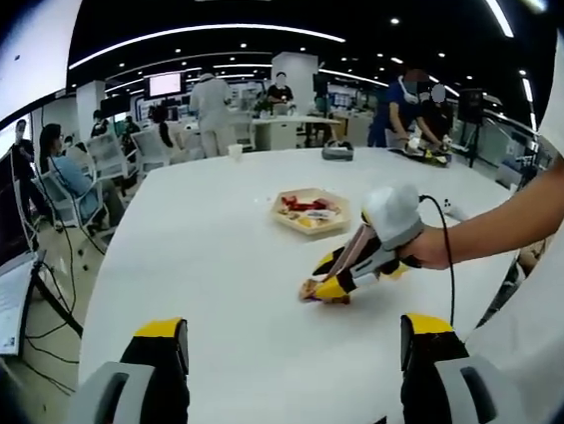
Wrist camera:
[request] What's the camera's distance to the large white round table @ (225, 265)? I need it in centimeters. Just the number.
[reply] 39.5
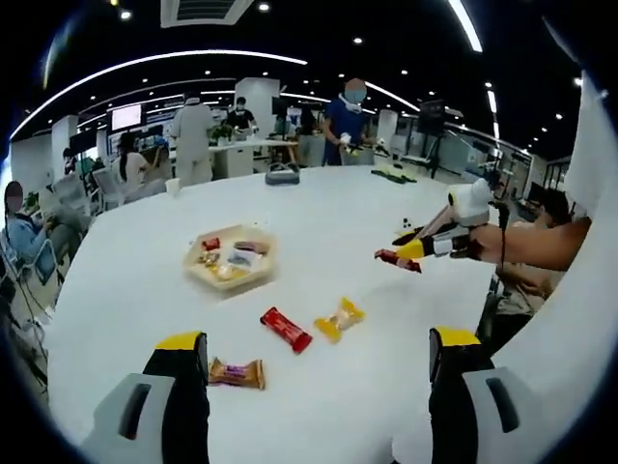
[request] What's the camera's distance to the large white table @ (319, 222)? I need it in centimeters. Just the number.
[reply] 61.8
